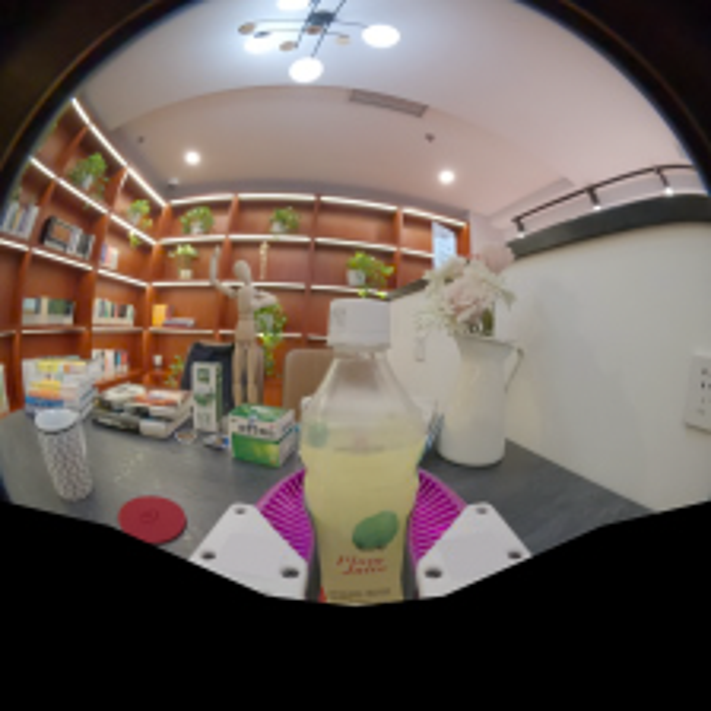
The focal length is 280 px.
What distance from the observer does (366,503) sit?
0.317 feet

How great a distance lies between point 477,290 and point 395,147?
2.031m

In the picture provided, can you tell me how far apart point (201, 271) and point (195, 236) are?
0.355 metres

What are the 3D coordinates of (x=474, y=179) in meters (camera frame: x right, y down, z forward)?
(1.053, -1.570, 1.956)

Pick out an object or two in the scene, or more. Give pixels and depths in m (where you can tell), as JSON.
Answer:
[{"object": "ribbed white cup", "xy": [65, 452]}, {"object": "white wall", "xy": [604, 366]}, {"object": "red lid", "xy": [150, 518], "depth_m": 0.182}, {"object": "grey worktop", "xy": [192, 503], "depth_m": 0.242}, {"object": "white vase", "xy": [477, 382], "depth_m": 0.400}]

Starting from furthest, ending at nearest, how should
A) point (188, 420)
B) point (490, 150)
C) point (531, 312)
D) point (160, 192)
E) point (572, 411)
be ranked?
point (160, 192) → point (490, 150) → point (188, 420) → point (531, 312) → point (572, 411)

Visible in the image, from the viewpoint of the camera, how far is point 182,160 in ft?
5.104

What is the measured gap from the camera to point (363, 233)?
2527 millimetres

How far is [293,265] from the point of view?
2414mm

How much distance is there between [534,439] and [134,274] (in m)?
3.086

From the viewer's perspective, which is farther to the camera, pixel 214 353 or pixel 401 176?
pixel 401 176

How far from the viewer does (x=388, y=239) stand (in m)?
2.577

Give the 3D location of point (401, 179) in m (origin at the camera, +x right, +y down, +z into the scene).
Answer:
(0.403, -1.591, 2.142)

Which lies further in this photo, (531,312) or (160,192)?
(160,192)

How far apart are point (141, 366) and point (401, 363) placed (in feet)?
8.553

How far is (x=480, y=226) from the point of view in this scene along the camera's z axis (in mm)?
2552

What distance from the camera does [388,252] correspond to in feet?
8.310

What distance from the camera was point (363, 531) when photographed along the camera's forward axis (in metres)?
0.098
